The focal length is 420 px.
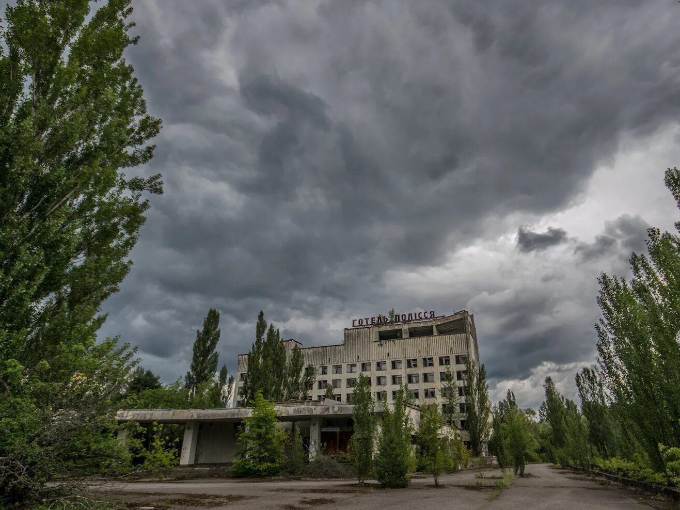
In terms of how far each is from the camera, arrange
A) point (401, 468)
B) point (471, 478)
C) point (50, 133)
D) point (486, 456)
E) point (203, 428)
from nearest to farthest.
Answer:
point (50, 133) → point (401, 468) → point (471, 478) → point (203, 428) → point (486, 456)

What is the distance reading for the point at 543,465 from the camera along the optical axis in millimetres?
44824

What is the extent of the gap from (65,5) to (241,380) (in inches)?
2601

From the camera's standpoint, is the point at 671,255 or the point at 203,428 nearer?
the point at 671,255

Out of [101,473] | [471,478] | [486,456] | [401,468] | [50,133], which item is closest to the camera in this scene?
[101,473]

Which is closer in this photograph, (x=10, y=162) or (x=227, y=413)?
(x=10, y=162)

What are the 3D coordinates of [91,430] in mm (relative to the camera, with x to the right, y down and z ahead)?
(-4538, 3298, 8059)

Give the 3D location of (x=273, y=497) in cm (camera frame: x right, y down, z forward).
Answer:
(-177, 675, 1136)

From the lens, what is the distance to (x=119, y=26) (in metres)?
12.4

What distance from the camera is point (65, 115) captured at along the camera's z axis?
1046cm

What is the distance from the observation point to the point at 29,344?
9.14 metres

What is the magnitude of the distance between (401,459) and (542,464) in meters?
46.1

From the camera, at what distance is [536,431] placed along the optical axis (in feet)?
180

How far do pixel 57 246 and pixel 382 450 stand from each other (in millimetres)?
11836

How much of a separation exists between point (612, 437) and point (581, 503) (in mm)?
18152

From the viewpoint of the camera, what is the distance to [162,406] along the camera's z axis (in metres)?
39.7

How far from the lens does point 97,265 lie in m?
10.8

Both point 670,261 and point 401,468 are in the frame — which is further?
point 401,468

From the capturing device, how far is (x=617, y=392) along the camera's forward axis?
14445mm

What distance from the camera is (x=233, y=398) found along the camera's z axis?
61617 mm

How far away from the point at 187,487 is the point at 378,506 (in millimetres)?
8546

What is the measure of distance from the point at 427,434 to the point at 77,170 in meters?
15.6

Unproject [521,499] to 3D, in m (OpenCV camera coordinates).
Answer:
(5.16, 6.94, 10.88)
